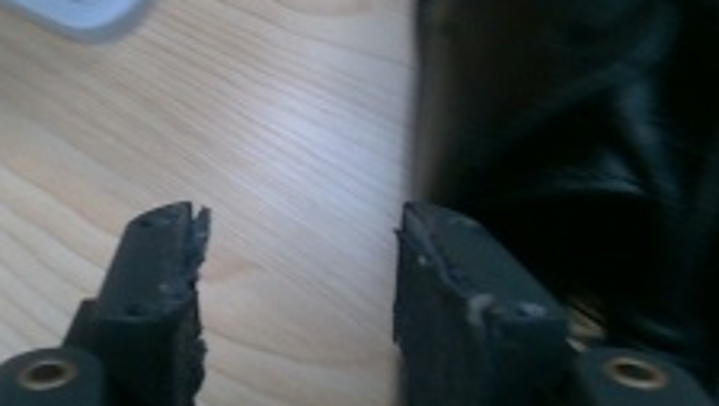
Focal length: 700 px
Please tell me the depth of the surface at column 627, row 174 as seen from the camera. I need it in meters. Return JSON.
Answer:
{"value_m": 0.147}
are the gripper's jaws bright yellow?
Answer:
no, they're dark, almost black
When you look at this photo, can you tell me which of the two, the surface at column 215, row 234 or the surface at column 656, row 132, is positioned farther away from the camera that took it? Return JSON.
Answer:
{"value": "surface at column 215, row 234"}
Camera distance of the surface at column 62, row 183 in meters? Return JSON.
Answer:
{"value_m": 0.231}
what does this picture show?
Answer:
a close-up from a gripper with its two dark jaws open over a light wood-grain surface, next to a shiny black object on the right.
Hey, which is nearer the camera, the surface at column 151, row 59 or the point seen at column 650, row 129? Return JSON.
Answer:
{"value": "point seen at column 650, row 129"}
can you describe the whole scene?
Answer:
two dark, rough-edged gripper jaws are held apart above a pale wood-grain surface. a shiny, creased black object fills much of the right side, and the corner of something pale blue-white pokes in at the top left. the image is a bit blurry.
